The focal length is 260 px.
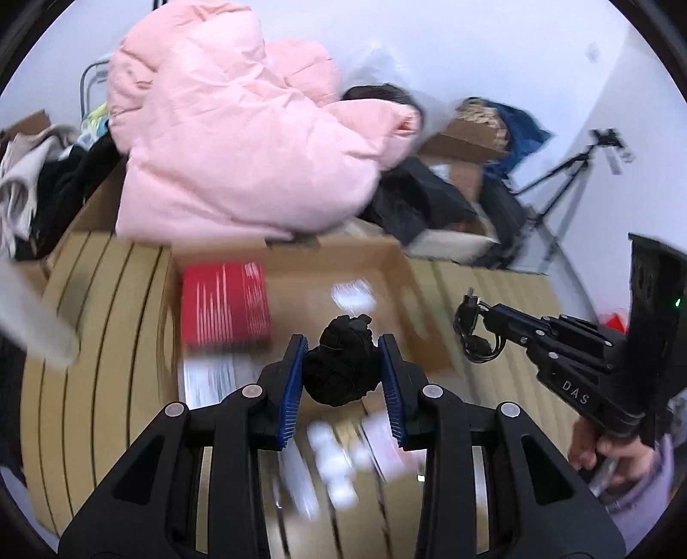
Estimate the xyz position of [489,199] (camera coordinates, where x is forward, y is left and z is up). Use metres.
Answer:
(0.591, -0.383, 0.192)

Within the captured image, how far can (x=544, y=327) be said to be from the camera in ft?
0.50

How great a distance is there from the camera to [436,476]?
43mm

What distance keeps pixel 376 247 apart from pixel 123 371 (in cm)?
37.7

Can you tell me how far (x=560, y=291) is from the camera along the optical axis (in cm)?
156.3

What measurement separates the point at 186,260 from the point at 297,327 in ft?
0.53

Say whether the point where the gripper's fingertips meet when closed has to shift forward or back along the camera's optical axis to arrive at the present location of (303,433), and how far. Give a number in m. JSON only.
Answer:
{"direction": "forward", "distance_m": 0.117}

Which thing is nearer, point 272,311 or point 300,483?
point 300,483

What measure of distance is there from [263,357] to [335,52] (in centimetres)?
74.2

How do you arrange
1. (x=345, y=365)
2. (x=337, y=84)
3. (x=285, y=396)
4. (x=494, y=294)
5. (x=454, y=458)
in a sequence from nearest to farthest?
(x=454, y=458) → (x=285, y=396) → (x=345, y=365) → (x=494, y=294) → (x=337, y=84)

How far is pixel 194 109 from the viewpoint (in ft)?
0.73

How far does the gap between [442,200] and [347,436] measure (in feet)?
1.26

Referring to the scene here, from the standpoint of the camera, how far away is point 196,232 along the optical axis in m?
0.30

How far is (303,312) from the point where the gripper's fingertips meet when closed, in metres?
0.21

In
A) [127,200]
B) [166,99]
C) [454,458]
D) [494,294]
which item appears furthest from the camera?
[494,294]

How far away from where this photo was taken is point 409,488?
233 millimetres

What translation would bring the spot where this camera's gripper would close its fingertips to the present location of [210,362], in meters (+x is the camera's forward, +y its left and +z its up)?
(0.101, 0.131, -0.054)

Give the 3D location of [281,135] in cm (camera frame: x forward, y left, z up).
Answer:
(27.4, 7.0, 16.1)

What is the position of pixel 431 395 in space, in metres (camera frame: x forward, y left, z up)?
(0.072, -0.027, -0.037)

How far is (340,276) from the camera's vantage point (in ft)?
1.27

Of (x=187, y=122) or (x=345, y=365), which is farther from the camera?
(x=187, y=122)

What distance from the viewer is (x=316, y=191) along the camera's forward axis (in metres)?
0.32

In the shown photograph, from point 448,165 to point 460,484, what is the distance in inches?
24.08

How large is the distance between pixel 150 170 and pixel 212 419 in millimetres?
311

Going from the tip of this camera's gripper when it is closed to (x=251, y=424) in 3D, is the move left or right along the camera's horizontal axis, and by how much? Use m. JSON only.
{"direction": "left", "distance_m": 0.025}

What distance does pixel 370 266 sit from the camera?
0.40 m

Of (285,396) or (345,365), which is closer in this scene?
(285,396)
